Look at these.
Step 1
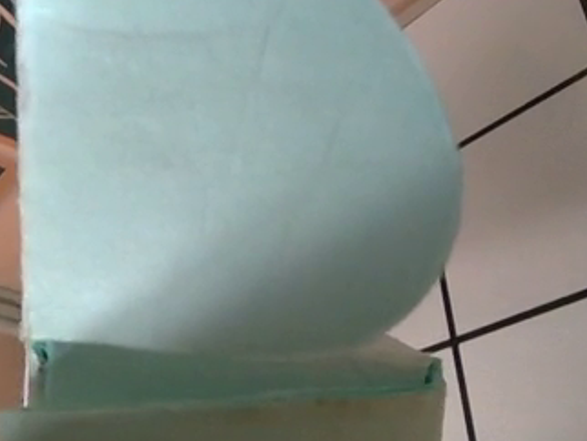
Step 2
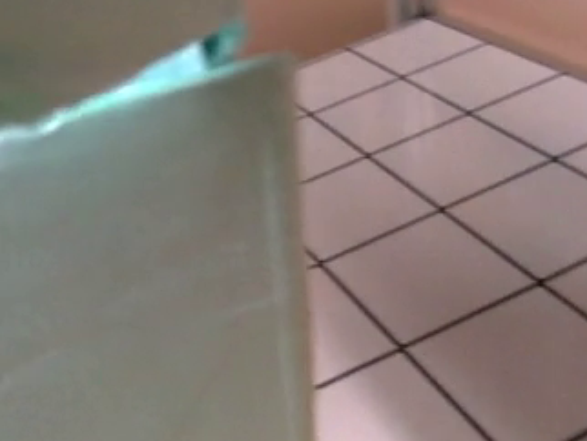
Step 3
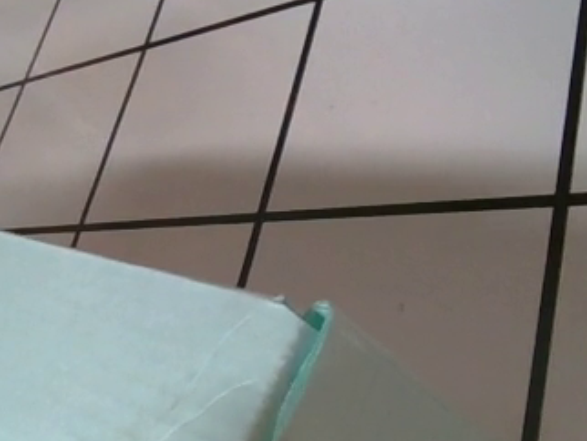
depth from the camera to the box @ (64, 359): 0.124 m
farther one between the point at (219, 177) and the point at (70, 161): The point at (70, 161)
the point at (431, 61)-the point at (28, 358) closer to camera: The point at (28, 358)
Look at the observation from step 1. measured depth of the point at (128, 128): 0.065 m
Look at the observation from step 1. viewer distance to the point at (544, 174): 0.348 m
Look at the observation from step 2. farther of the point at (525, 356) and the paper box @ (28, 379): The point at (525, 356)
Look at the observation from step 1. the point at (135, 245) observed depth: 0.063 m
